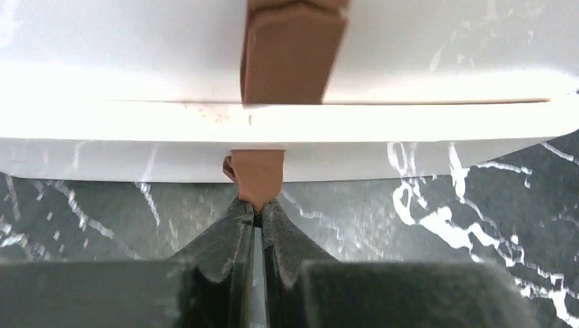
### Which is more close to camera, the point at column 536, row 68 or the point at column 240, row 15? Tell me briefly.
the point at column 240, row 15

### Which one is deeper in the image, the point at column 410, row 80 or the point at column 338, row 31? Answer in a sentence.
It's the point at column 410, row 80.

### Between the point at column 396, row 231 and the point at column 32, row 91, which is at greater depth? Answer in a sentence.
The more distant is the point at column 396, row 231.

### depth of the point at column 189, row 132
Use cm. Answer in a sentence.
That's 10.9 centimetres.

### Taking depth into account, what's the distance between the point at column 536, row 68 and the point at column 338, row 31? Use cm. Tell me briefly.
Close to 7.6 centimetres.

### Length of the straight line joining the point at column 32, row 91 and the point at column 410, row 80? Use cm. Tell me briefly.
Around 11.3 centimetres.

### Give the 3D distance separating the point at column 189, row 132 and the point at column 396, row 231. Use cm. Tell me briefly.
About 13.9 centimetres.

